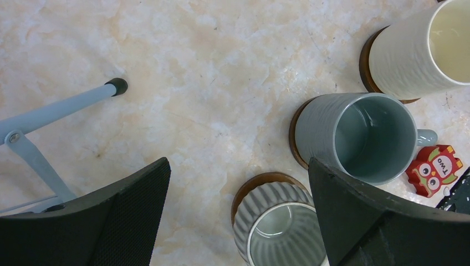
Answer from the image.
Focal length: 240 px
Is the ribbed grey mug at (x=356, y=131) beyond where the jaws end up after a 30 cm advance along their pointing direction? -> No.
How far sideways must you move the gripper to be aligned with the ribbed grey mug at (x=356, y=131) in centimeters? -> Best guess: 15.4 cm to the right.
